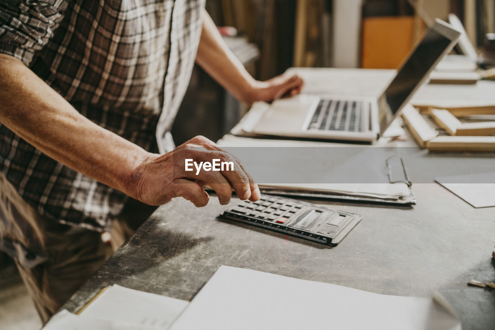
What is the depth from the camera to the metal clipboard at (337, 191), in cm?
76.2
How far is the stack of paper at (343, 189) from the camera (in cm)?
77.2
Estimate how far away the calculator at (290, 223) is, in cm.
68.1
